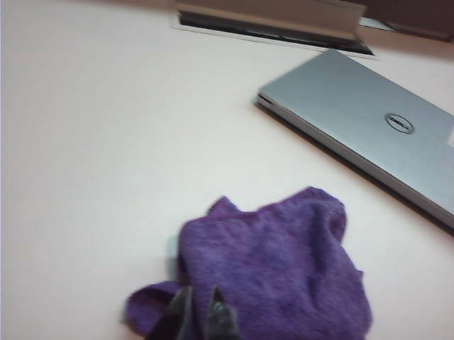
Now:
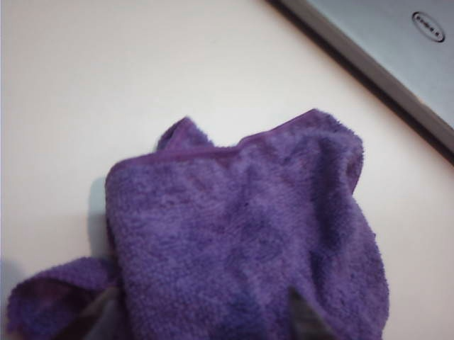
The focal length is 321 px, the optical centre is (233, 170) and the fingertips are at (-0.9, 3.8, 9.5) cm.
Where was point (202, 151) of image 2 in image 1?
[234, 214]
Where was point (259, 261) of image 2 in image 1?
[271, 277]
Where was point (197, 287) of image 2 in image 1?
[233, 286]
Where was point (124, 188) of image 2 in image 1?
[189, 234]
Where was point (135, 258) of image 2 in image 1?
[198, 271]
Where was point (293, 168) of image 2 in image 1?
[295, 225]
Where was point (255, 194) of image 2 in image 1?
[268, 240]
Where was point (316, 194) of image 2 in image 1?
[311, 240]
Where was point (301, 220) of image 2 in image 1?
[301, 257]
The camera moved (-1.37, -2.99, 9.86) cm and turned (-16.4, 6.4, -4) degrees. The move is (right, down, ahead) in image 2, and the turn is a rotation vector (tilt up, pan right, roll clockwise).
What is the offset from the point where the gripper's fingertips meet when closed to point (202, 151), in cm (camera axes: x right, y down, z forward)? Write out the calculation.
Same point in image 1: (234, 214)
Lens distortion: small
Corrected for the turn = (234, 214) rotated by (16.4, -6.4, 4) degrees = (198, 120)
Parallax in y = 120 - 151 = -31 px
Pixels from centre = 120 - 170 = -50 px
Depth = (focal length * move down - pixels from centre * move ahead) / parallax = (321 * (-2.99) - (-50) * 9.86) / (-31) = (-959.79 - (-493)) / (-31) = -466.79 / (-31) = 15.1 cm
Right of the camera = (x - centre x) * depth / focal length = (202 - 233) * 15.1 / 321 = -1.5 cm
Down from the camera = (y - centre y) * depth / focal length = (151 - 170) * 15.1 / 321 = -0.9 cm
Offset = (right, down, depth) - fingertips = (-1.5, -0.9, 15.1) - (-0.9, 3.8, 9.5) = (-0.6, -4.7, 5.6) cm
Between the fingers? no
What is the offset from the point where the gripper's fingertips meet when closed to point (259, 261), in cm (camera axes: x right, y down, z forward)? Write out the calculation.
Same point in image 1: (271, 277)
Lens distortion: small
Corrected for the turn = (271, 277) rotated by (16.4, -6.4, 4) degrees = (230, 182)
Parallax in y = 182 - 261 = -79 px
Pixels from centre = 182 - 170 = 12 px
Depth = (focal length * move down - pixels from centre * move ahead) / parallax = (321 * (-2.99) - 12 * 9.86) / (-79) = (-959.79 - 118.32) / (-79) = -1078.11 / (-79) = 13.6 cm
Right of the camera = (x - centre x) * depth / focal length = (259 - 233) * 13.6 / 321 = 1.1 cm
Down from the camera = (y - centre y) * depth / focal length = (261 - 170) * 13.6 / 321 = 3.9 cm
Offset = (right, down, depth) - fingertips = (1.1, 3.9, 13.6) - (-0.9, 3.8, 9.5) = (2.0, 0.1, 4.1) cm
Between the fingers? no
